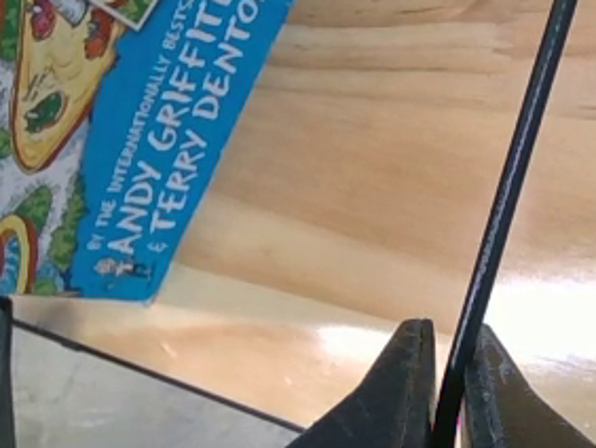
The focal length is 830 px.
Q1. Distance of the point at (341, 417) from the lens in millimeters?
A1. 98mm.

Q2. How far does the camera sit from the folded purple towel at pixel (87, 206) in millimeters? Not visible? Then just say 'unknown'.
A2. unknown

